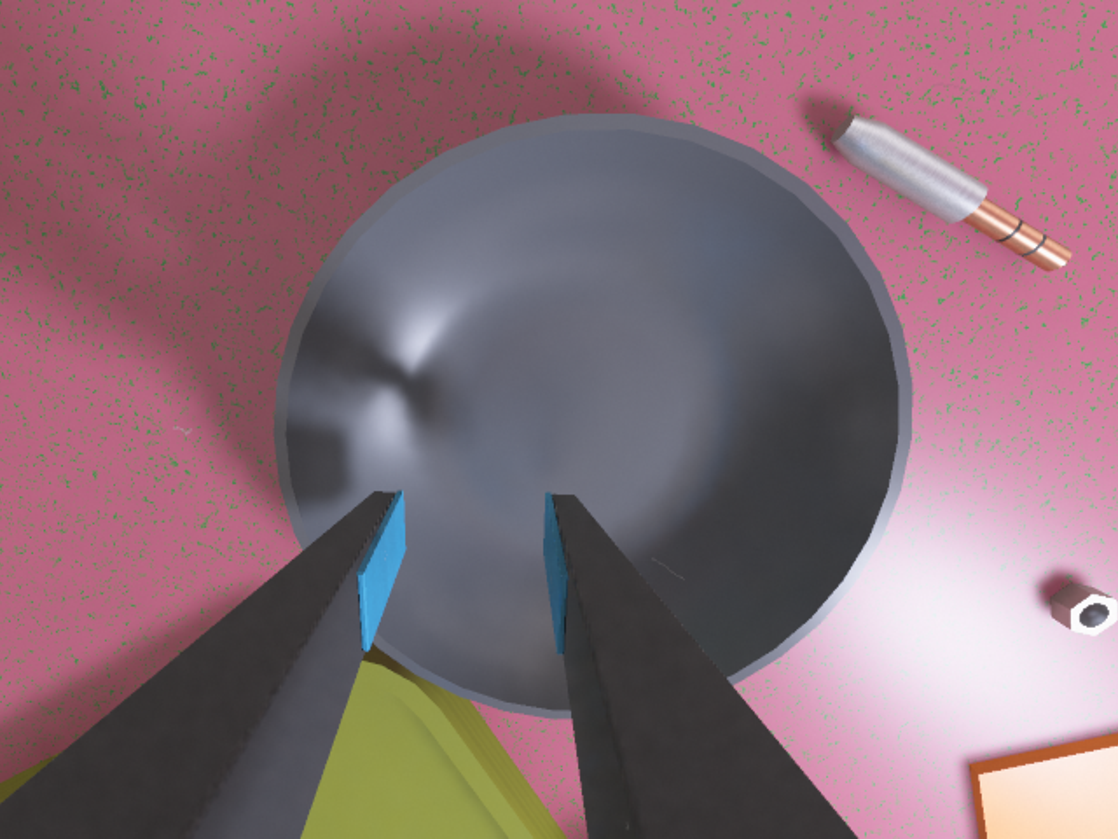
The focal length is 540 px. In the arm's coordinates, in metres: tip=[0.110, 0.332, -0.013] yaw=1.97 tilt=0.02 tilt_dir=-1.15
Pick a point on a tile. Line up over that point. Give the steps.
Tile: at (1090, 789)
Going straight down, the gripper lands at: (481, 481)
Offset right in the image ≈ 0.206 m
Offset up in the image ≈ -0.105 m
Image right, in the arm's axes = (cos(yaw), sin(yaw)) = (cos(1.97), sin(1.97)) = (-0.389, 0.921)
Image up, in the arm's axes = (-sin(yaw), cos(yaw)) = (-0.921, -0.389)
Move = offset right · image right + offset up · image up = 0.206 · (-0.389, 0.921) + (-0.105) · (-0.921, -0.389) = (0.017, 0.231) m
Goal = tip + move = (0.110, 0.332) + (0.017, 0.231) = (0.127, 0.563) m
Length of the move = √(0.017² + 0.231²) = 0.232 m
Lined up before moving (within 0.02 m)? 0.232 ≥ 0.02, so no
